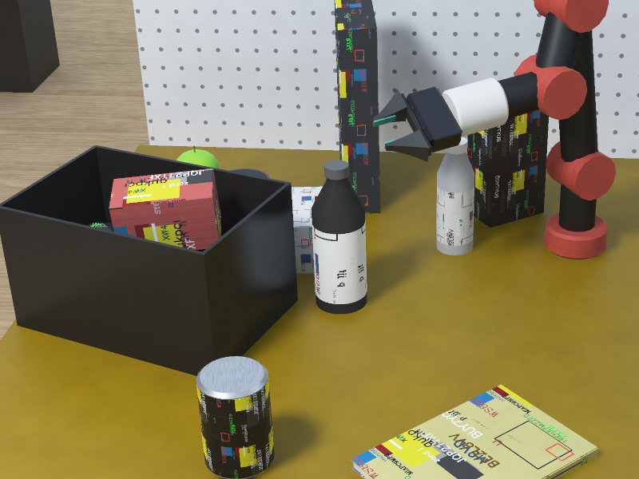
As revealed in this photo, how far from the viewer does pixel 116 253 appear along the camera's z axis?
138.7 centimetres

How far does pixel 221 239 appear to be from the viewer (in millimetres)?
1352

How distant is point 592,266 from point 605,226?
65mm

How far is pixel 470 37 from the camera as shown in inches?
76.39

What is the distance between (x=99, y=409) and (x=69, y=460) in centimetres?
9.1

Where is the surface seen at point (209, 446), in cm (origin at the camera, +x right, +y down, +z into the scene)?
(-11.3, 21.4, 123.3)

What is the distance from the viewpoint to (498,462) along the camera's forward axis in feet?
4.05

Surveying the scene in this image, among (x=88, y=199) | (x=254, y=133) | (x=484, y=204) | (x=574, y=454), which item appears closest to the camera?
(x=574, y=454)

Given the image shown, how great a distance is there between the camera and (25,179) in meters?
3.81

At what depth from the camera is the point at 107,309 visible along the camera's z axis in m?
1.44

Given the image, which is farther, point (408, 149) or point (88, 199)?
point (88, 199)

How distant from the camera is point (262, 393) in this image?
3.966 ft

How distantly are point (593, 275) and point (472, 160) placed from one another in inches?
9.83

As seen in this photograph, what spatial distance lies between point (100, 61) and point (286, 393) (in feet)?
11.81

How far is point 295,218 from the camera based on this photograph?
160.6 centimetres

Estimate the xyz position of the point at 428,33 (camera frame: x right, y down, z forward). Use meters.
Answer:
(0.177, -0.336, 1.948)

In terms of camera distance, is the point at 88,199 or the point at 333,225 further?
the point at 88,199
